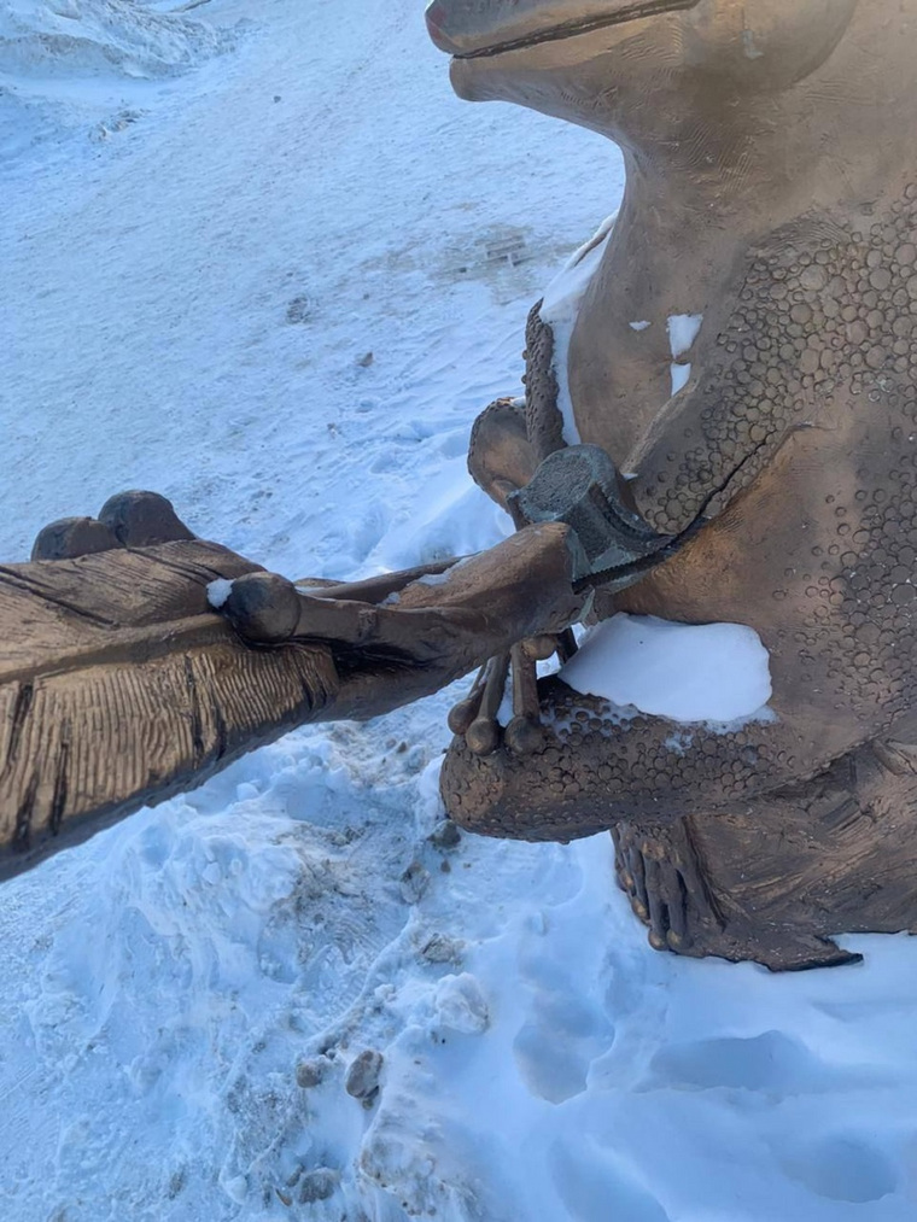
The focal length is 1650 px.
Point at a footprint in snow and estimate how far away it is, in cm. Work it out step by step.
Position in the image: (560, 1041)
Edges: (549, 1103), (568, 978)
Span in the image = √((568 - 549)² + (1103 - 978)²) = 126 px
Physical span ≈ 22.0 cm
Depth = focal length × physical span / span in the image = 1650 × 22.0 / 126 = 288.1 cm
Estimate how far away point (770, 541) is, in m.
2.31
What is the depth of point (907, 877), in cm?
269.4
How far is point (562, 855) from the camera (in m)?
3.24
